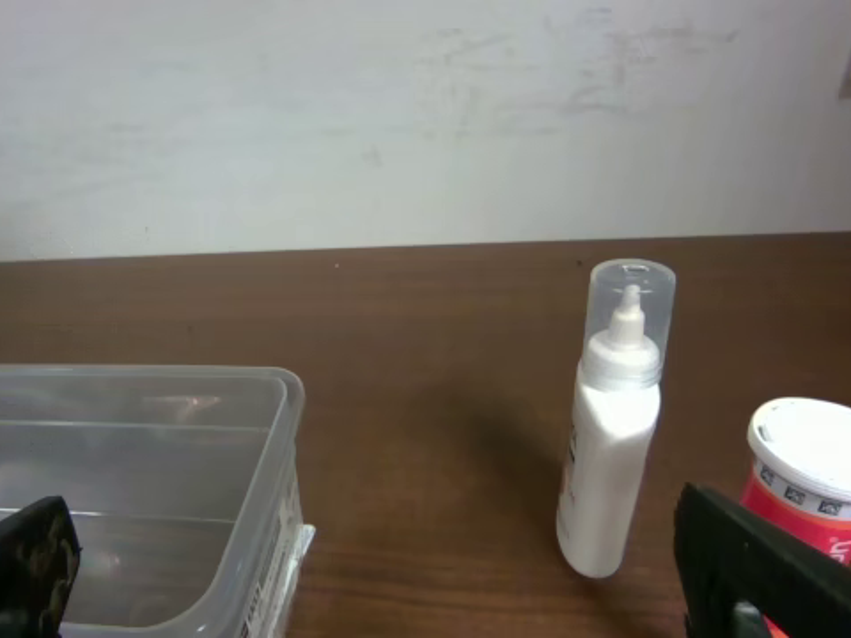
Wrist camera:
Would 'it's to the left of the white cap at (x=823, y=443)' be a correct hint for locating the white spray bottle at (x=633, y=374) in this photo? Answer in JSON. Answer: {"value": "yes"}
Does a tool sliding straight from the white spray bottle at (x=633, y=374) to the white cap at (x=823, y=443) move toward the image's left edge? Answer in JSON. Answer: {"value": "no"}
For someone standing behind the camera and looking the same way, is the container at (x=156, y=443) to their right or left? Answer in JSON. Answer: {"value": "left"}
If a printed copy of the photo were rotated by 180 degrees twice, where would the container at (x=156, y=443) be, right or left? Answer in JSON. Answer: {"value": "left"}
